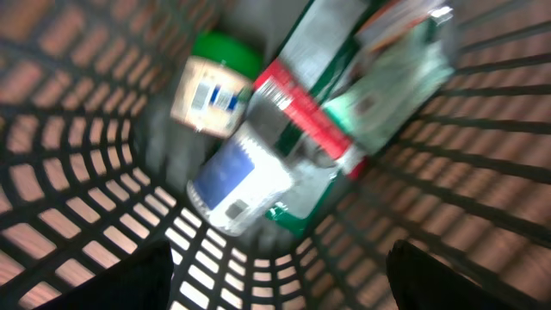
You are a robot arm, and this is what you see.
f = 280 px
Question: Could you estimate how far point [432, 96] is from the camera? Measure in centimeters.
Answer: 32.4 cm

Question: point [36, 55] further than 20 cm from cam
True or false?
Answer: false

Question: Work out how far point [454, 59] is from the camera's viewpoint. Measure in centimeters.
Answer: 31.7 cm

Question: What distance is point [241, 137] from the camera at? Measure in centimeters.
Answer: 25.1 cm

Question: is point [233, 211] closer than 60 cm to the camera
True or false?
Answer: true

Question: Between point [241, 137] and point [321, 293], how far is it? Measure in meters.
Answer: 0.157 m

